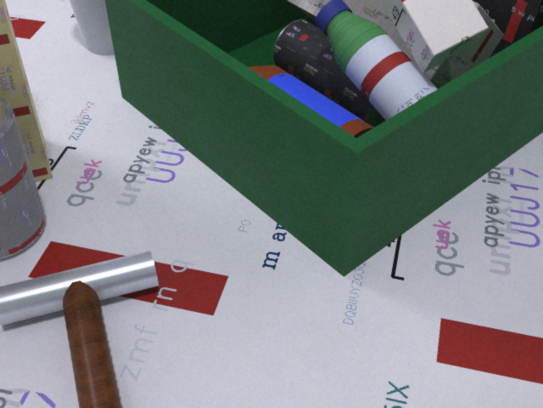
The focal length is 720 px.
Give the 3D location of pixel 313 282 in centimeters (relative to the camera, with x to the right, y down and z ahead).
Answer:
(3.1, 5.8, 53.3)

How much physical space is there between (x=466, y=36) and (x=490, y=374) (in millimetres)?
247

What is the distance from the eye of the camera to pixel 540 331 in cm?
50.2

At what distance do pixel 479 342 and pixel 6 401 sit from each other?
31.6 centimetres

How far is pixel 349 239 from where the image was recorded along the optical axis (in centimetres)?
51.1

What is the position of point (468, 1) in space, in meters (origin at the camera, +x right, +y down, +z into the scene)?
(0.150, -0.154, 0.549)

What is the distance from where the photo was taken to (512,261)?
0.55m

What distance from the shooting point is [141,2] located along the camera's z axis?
23.19 inches

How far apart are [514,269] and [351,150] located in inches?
7.02

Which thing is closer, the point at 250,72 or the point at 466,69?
the point at 250,72

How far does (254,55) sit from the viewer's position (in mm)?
745

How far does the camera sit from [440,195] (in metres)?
0.58

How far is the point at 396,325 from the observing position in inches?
19.91

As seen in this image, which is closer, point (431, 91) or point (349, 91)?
point (431, 91)

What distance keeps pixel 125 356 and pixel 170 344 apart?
3.1cm

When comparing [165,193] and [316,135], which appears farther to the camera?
[165,193]

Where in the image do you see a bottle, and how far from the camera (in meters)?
[372, 60], 0.578 meters

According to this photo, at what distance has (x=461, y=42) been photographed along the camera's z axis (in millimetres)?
544
